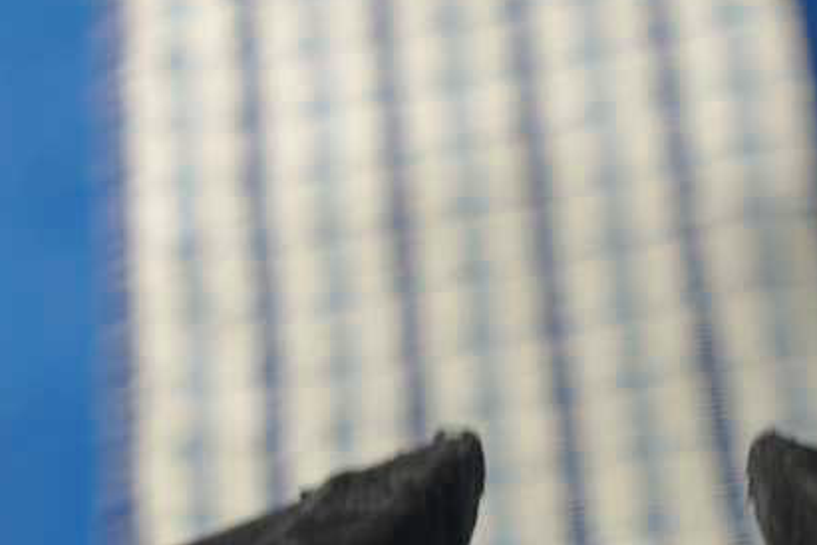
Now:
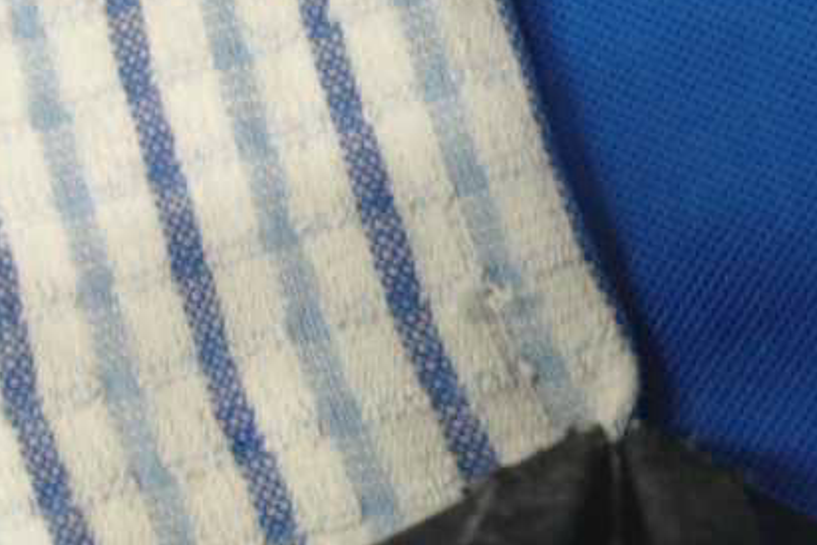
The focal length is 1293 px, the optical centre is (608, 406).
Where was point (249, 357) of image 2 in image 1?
[602, 462]
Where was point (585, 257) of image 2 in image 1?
out of view
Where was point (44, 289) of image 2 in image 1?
[451, 395]
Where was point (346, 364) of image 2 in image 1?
[676, 475]
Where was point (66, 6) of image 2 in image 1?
[491, 193]
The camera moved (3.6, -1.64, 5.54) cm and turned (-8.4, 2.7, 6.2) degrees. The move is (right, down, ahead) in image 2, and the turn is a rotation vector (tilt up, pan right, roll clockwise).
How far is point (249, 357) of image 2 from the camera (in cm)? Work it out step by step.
In image 1: (602, 462)
Lens distortion: small
Corrected for the turn = (602, 462) rotated by (8.4, -2.7, -6.2) degrees = (537, 276)
Shift in x = 537 − 249 = 288 px
Pixels from centre = 537 − 608 = -71 px
Depth = (focal length × move right − pixels from centre × move ahead) ÷ shift = (1293 × 3.6 − (-71) × 5.54) ÷ 288 = (4654.8 − (-393.34)) ÷ 288 = 5048.14 ÷ 288 = 17.5 cm
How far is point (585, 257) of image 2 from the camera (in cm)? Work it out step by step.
In image 1: out of view, so can't triangulate
Depth ≈ 17.1 cm
